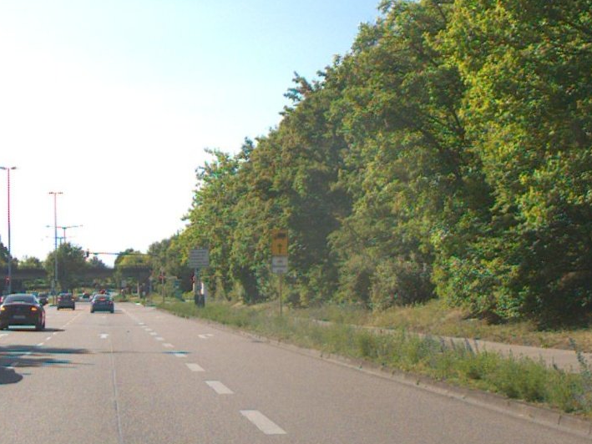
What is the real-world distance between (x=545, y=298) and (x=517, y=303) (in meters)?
0.89

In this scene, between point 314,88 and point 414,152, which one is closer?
point 414,152

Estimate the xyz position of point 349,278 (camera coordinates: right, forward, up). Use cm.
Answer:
(218, 5610, -223)

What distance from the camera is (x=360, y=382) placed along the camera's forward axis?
23708mm

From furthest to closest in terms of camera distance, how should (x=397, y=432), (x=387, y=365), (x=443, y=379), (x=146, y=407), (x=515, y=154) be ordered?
(x=515, y=154)
(x=387, y=365)
(x=443, y=379)
(x=146, y=407)
(x=397, y=432)

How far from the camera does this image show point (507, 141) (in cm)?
2895

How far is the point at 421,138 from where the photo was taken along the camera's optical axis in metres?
39.2

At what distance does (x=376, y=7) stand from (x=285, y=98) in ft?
103

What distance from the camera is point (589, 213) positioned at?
32.3m

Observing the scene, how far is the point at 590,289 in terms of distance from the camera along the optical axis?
34.2 meters

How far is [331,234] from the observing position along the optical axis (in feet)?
214

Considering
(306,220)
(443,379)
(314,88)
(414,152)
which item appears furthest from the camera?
(314,88)

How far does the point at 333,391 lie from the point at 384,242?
3739 cm

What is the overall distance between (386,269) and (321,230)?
13.6m

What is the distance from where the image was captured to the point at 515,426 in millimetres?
15893

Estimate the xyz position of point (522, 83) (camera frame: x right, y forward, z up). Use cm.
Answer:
(357, 2210, 209)

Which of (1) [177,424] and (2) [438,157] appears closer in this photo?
(1) [177,424]

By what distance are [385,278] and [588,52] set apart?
2653 centimetres

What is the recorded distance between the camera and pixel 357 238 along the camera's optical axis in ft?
187

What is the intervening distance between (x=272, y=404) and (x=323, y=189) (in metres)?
46.5

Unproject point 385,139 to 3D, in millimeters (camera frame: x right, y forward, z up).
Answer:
(2614, 40679, 2313)

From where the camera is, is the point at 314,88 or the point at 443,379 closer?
the point at 443,379

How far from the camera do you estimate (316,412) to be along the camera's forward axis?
17.7m
